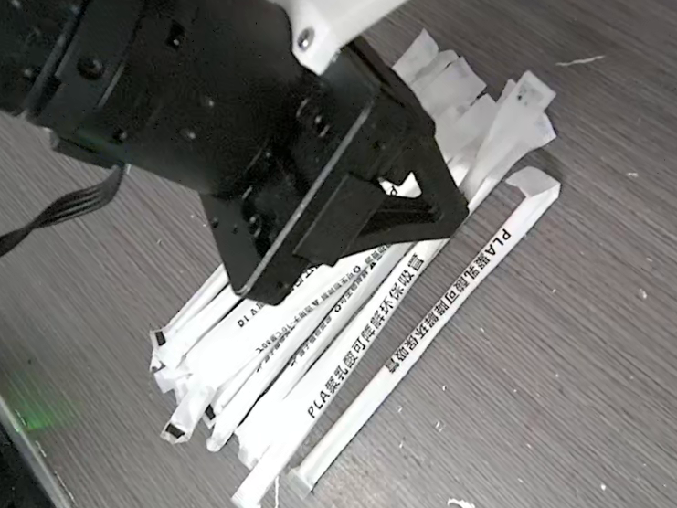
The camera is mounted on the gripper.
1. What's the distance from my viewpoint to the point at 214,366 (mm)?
approximately 359 millimeters
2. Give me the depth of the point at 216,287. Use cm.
approximately 37.1 centimeters
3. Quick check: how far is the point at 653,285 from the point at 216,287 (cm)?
approximately 23.8 centimeters
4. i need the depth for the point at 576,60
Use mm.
approximately 295 millimeters
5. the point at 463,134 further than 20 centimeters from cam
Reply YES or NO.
YES
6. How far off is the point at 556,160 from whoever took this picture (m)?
approximately 0.294 meters
